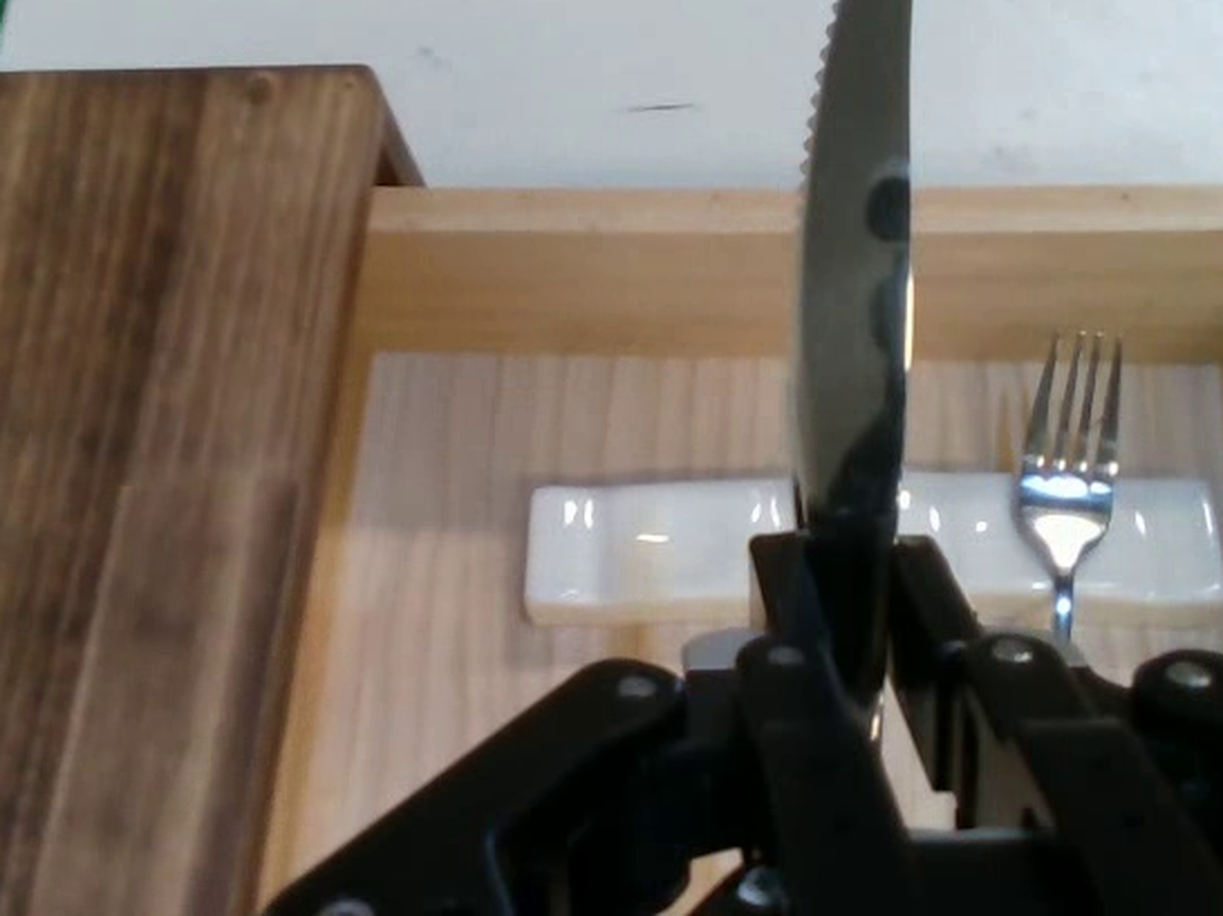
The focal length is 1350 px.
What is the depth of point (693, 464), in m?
0.456
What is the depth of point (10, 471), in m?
0.366
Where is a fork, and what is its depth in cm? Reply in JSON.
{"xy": [1067, 462], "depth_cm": 41.0}
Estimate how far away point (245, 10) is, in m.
0.600
